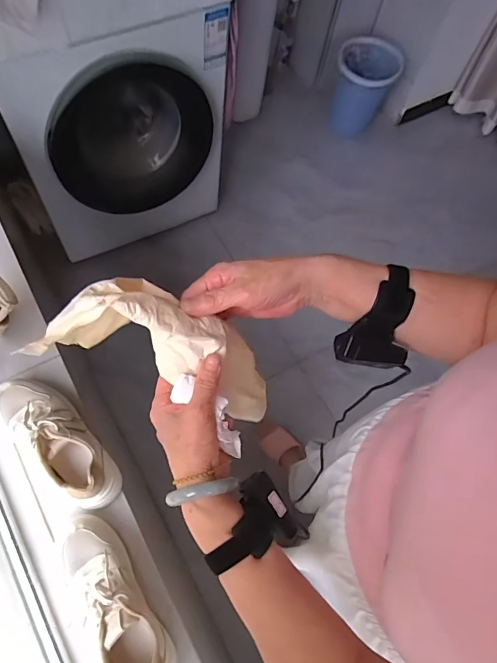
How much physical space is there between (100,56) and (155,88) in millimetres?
182

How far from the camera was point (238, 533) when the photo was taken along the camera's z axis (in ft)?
1.178

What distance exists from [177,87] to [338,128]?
1.030 metres

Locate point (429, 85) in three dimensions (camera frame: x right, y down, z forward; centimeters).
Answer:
(77.7, -105.4, 212.7)

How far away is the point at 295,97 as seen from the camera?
231.7 centimetres

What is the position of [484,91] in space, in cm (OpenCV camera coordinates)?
(104.6, -105.1, 219.3)

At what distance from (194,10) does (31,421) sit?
97.0 centimetres

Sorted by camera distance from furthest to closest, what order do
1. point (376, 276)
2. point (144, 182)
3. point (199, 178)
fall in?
point (199, 178) > point (144, 182) > point (376, 276)

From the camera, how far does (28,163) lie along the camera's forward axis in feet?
3.917

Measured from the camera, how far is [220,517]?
363mm

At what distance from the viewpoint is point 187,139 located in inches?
53.48

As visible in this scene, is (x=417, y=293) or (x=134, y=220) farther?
(x=134, y=220)

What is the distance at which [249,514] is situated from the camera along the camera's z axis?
0.381 metres

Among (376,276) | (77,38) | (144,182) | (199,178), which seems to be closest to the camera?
(376,276)

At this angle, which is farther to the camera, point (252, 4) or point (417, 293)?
point (252, 4)

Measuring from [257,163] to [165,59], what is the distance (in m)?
0.823

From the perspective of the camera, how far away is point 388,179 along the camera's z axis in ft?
6.609

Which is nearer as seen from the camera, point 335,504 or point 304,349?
point 335,504

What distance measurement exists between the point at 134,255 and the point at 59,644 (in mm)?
1394

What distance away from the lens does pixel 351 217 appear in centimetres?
186.1

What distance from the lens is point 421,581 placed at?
239mm

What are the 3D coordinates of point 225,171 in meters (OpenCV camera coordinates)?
(-0.112, -0.617, 1.815)

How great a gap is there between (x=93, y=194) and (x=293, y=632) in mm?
1301
